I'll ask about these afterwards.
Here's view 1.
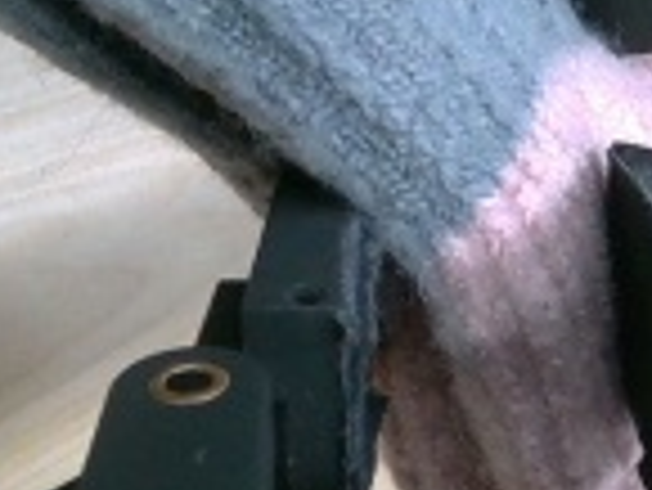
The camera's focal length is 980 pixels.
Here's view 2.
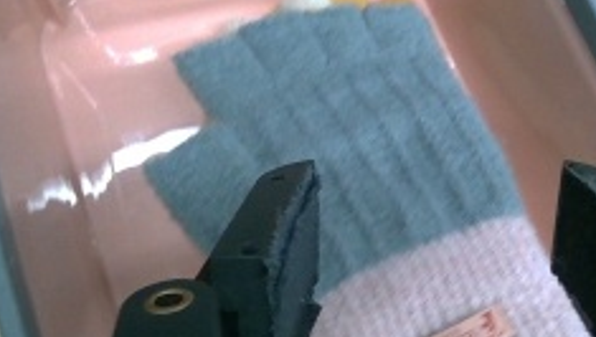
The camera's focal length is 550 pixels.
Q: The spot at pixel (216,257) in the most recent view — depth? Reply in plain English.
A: Looks like 75 mm.
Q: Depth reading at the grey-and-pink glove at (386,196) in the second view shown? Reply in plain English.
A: Roughly 161 mm from the viewpoint.
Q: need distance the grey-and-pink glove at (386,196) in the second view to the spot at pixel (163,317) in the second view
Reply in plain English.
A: Around 103 mm, point to point.
